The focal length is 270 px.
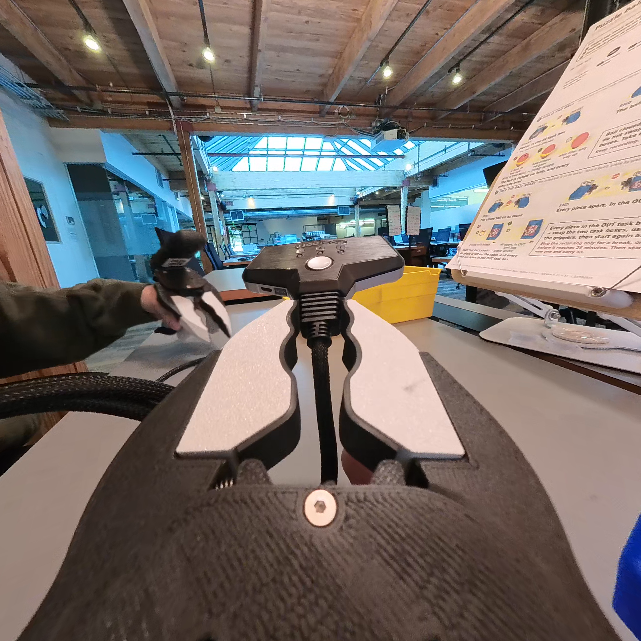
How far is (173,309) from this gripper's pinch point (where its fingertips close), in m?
0.338

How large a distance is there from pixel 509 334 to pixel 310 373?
0.332 metres

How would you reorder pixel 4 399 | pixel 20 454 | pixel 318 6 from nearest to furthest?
pixel 4 399 < pixel 20 454 < pixel 318 6

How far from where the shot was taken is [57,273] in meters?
3.721

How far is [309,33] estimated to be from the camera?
3394 mm

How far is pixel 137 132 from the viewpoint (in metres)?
4.328

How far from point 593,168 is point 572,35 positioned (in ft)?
19.332

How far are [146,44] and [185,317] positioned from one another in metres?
4.452

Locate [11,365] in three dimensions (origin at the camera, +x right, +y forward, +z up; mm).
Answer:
(-458, 399, -66)

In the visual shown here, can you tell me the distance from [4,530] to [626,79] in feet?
2.464

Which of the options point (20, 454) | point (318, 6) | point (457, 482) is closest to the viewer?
point (457, 482)

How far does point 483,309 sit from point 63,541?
709mm

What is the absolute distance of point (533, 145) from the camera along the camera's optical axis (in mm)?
431

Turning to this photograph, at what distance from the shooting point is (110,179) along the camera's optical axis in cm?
476.9

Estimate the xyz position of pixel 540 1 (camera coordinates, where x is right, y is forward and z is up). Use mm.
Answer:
(2622, 3203, 3799)

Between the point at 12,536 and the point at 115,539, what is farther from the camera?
the point at 12,536

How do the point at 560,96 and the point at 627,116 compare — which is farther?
the point at 560,96

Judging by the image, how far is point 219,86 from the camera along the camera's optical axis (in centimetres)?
429.9

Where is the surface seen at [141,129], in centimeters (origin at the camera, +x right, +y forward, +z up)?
(-287.5, 431.7, 307.3)

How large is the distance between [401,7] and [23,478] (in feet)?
16.138

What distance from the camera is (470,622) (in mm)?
38

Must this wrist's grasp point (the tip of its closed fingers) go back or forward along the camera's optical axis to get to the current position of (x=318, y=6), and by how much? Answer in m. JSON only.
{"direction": "forward", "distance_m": 2.876}

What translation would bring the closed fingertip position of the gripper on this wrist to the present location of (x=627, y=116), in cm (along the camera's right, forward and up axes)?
(35.9, 17.0, 23.1)

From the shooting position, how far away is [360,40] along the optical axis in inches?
131.10

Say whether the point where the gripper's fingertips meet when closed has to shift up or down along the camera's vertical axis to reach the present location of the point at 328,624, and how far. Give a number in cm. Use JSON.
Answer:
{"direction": "down", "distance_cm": 5.1}

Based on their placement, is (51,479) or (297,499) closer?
(297,499)

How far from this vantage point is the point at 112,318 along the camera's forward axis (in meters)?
0.460
